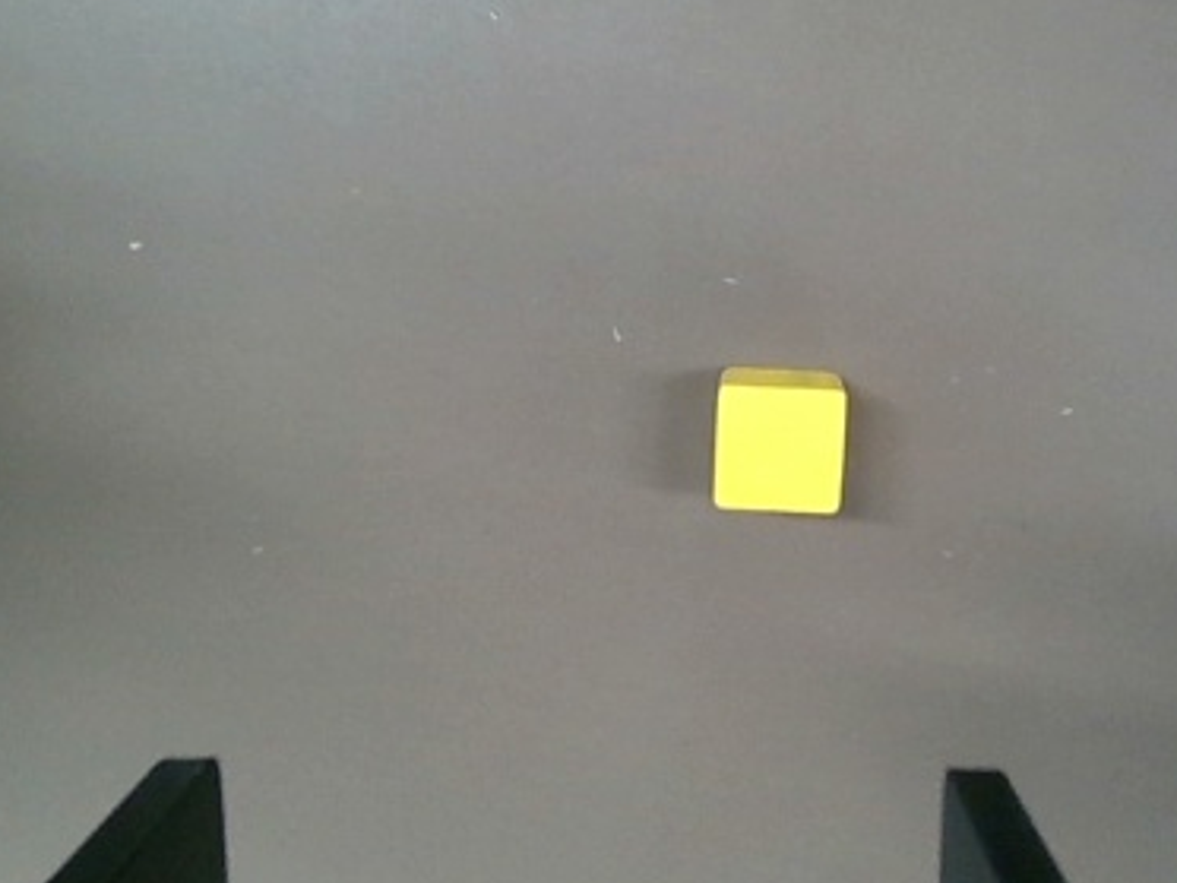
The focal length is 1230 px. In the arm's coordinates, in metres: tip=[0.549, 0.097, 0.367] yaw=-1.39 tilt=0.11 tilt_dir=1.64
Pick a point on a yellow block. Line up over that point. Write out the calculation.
Yellow block: at (783, 419)
Spot straight below the gripper: (732, 421)
Gap right in the image ≈ 0.019 m
Gap up in the image ≈ 0.001 m
Image right, in the arm's axes = (cos(yaw), sin(yaw)) = (cos(-1.39), sin(-1.39)) = (0.180, -0.984)
Image up, in the arm's axes = (-sin(yaw), cos(yaw)) = (0.984, 0.180)
Move = gap right × image right + gap up × image up = 0.019 × (0.180, -0.984) + 0.001 × (0.984, 0.180) = (0.004, -0.019) m
Goal = tip + move = (0.549, 0.097) + (0.004, -0.019) = (0.553, 0.078) m
Distance to move = √(0.004² + (-0.019)²) = 0.019 m
Already lined up (within 0.02 m)? 0.019 < 0.02, so yes
